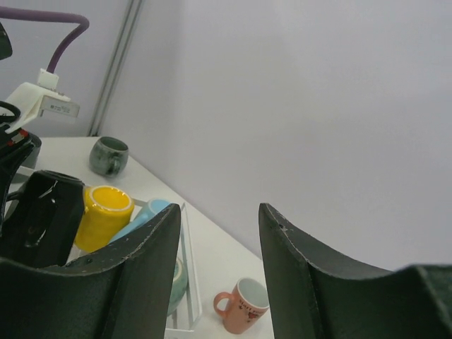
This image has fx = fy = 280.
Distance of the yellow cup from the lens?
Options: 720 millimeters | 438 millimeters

438 millimeters

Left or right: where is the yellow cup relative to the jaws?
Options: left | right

left

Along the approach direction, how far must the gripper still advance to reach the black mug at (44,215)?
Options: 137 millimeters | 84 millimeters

84 millimeters

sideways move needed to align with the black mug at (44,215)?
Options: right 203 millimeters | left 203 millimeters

left 203 millimeters

